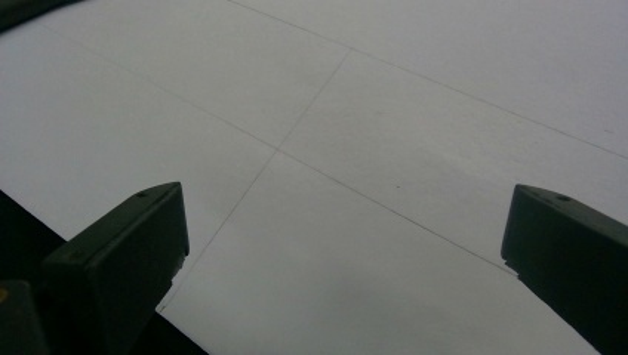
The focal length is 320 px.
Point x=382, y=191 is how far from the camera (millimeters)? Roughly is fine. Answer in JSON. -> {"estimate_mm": 182}
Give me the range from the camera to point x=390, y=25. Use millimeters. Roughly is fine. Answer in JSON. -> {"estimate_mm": 230}
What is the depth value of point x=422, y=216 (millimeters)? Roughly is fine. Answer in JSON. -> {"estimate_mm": 174}
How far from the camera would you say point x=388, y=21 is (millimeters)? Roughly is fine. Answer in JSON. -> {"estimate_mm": 232}
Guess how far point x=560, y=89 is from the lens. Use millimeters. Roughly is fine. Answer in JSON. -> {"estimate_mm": 201}
